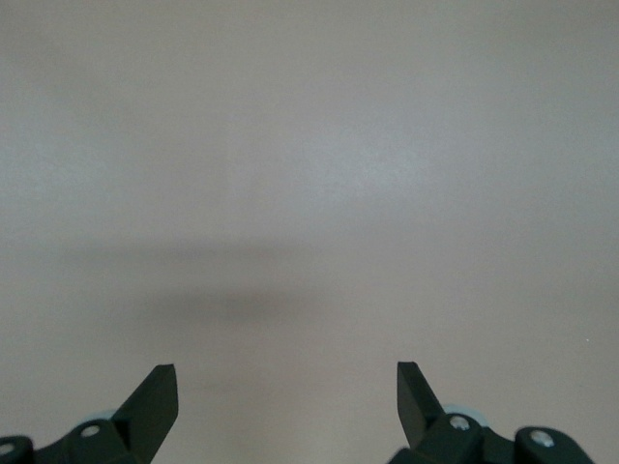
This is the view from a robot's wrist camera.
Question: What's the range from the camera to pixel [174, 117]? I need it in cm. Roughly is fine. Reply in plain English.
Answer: The camera is separated from pixel [174, 117] by 55cm.

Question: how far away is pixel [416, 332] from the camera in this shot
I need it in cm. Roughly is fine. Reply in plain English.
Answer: The camera is separated from pixel [416, 332] by 59cm.

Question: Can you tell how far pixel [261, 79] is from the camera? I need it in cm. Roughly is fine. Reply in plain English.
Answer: The camera is separated from pixel [261, 79] by 55cm.

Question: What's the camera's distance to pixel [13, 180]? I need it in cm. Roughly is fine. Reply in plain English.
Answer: Pixel [13, 180] is at a depth of 56cm.

